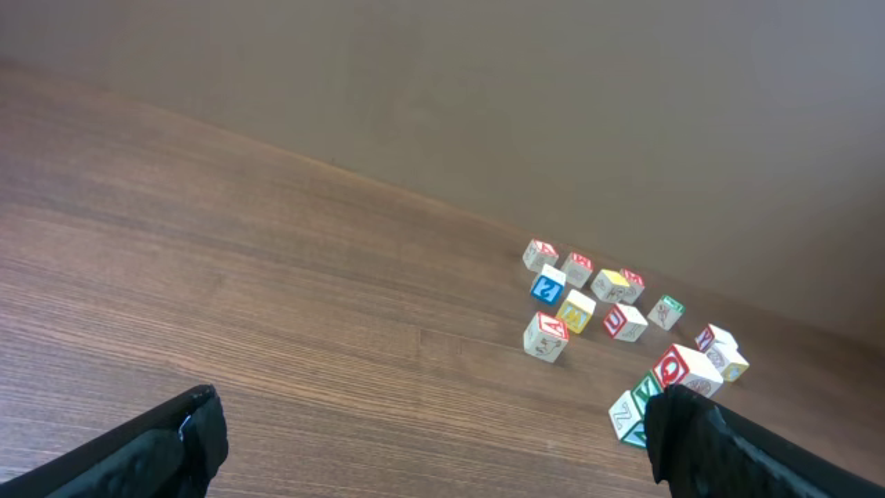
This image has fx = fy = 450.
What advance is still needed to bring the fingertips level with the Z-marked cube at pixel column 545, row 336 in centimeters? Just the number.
26.1

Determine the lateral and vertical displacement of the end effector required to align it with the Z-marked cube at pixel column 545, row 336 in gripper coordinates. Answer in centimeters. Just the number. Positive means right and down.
(9.1, 17.8)

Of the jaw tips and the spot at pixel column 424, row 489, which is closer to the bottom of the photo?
the spot at pixel column 424, row 489

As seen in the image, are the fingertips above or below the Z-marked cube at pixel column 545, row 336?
below

